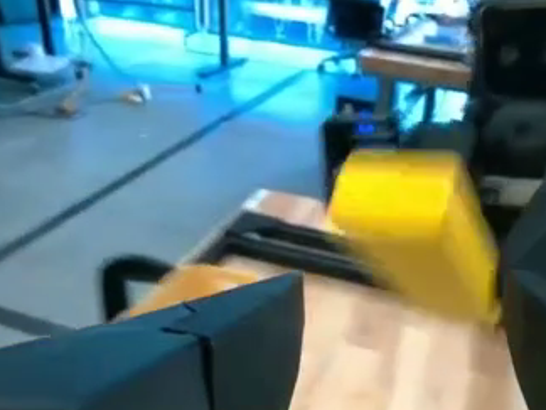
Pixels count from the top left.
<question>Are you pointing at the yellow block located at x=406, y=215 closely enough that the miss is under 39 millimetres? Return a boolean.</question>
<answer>True</answer>
